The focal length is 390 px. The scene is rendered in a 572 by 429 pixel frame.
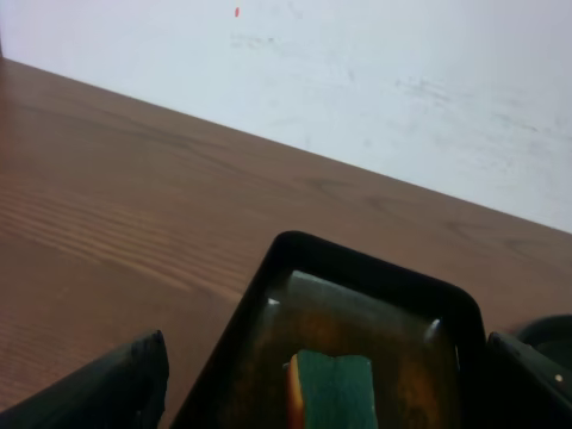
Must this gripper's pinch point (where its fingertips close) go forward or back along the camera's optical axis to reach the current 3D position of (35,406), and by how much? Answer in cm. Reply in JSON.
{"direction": "back", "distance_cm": 3.2}

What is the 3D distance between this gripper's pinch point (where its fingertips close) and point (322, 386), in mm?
159

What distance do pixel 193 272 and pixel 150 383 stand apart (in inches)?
10.02

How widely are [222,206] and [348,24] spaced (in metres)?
0.29

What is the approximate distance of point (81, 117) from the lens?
53.8 cm

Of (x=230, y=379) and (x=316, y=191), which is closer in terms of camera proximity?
(x=230, y=379)

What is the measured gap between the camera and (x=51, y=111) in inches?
20.88

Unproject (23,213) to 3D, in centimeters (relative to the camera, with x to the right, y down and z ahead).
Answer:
(-22.6, 0.0, 35.7)

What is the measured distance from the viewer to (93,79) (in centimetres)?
63.2

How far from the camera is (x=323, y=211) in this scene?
47.6 centimetres

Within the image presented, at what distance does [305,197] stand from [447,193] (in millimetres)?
253

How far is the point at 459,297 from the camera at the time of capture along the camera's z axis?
1.076 feet

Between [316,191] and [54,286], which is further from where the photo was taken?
[316,191]

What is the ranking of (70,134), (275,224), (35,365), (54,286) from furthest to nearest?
(70,134) > (275,224) > (54,286) > (35,365)

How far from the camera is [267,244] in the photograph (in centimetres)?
39.7

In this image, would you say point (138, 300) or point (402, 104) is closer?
point (138, 300)

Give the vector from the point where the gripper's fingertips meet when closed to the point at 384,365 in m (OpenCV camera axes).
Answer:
(0.069, 0.085, 0.203)

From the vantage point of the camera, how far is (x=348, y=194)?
0.53m

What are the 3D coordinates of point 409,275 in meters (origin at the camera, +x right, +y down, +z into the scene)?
(0.112, 0.056, 0.340)

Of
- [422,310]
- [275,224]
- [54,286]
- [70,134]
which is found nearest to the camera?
[54,286]

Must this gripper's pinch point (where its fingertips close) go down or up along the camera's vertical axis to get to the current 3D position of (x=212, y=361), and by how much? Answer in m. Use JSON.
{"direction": "down", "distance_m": 0.055}

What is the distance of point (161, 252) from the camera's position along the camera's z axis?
356 mm

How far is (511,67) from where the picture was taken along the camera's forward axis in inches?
19.00

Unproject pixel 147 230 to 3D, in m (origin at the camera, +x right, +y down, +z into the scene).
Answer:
(-0.128, 0.015, 0.375)

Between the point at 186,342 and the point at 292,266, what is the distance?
12.0 cm

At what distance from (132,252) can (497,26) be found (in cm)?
49.6

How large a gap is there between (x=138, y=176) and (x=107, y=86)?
269mm
